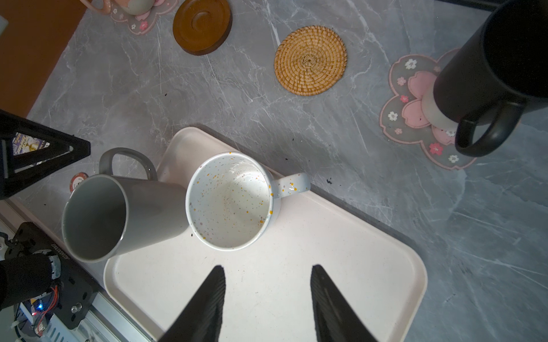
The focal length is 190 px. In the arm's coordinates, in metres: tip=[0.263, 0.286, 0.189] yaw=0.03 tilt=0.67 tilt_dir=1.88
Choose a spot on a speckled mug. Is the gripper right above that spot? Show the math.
Speckled mug: pixel (230, 201)
Spot straight below the gripper: (292, 228)
Offset right in the image ≈ -0.086 m
Offset up in the image ≈ 0.035 m
Image right, in the arm's axes = (cos(yaw), sin(yaw)) = (cos(0.03), sin(0.03)) = (1.000, 0.030)
Image up, in the arm's axes = (-sin(yaw), cos(yaw)) = (-0.030, 1.000)
Move = offset right × image right + offset up × image up = -0.086 × (1.000, 0.030) + 0.035 × (-0.030, 1.000) = (-0.087, 0.032) m
Target = tip + move = (0.263, 0.286) + (-0.087, 0.032) = (0.176, 0.318) m
Length of the move = √((-0.087)² + 0.032²) = 0.093 m
Lined up (within 0.02 m)? 0.093 ≥ 0.02, so no
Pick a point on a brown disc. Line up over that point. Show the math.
Brown disc: pixel (202, 26)
Spot straight below the gripper: (292, 228)
Offset right in the image ≈ -0.149 m
Offset up in the image ≈ 0.318 m
Image right, in the arm's axes = (cos(yaw), sin(yaw)) = (cos(0.03), sin(0.03)) = (1.000, 0.030)
Image up, in the arm's axes = (-sin(yaw), cos(yaw)) = (-0.030, 1.000)
Move = offset right × image right + offset up × image up = -0.149 × (1.000, 0.030) + 0.318 × (-0.030, 1.000) = (-0.159, 0.314) m
Target = tip + move = (0.263, 0.286) + (-0.159, 0.314) = (0.104, 0.600) m
Length of the move = √((-0.159)² + 0.314²) = 0.352 m
Lined up before moving (within 0.02 m)? 0.352 ≥ 0.02, so no
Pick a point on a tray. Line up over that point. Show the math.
Tray: pixel (341, 266)
Spot straight below the gripper: (292, 228)
Offset right in the image ≈ 0.061 m
Offset up in the image ≈ -0.043 m
Image right, in the arm's axes = (cos(yaw), sin(yaw)) = (cos(0.03), sin(0.03)) = (1.000, 0.030)
Image up, in the arm's axes = (-sin(yaw), cos(yaw)) = (-0.030, 1.000)
Move = offset right × image right + offset up × image up = 0.061 × (1.000, 0.030) + (-0.043) × (-0.030, 1.000) = (0.062, -0.041) m
Target = tip + move = (0.263, 0.286) + (0.062, -0.041) = (0.325, 0.245) m
Length of the move = √(0.062² + (-0.041)²) = 0.074 m
Lined up before moving (within 0.02 m)? 0.074 ≥ 0.02, so no
